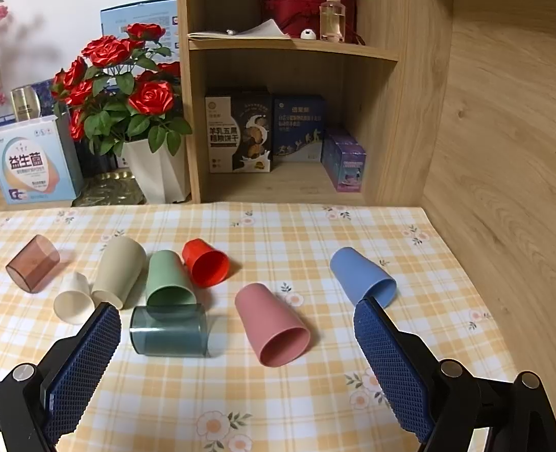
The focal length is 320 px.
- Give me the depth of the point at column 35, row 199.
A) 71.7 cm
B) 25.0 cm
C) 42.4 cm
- A
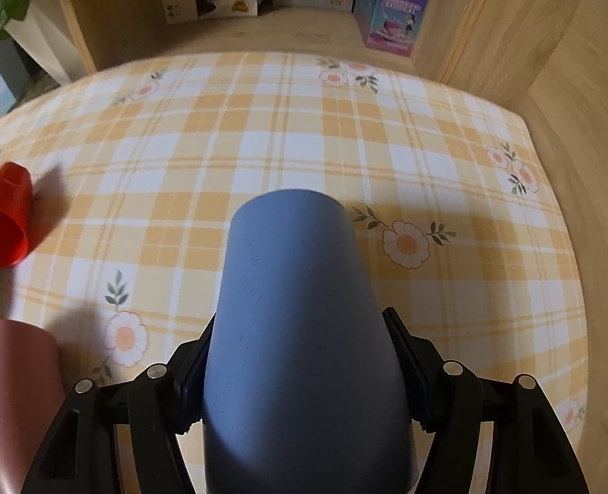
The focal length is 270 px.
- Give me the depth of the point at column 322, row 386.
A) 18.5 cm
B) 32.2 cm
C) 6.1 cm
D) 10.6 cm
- C
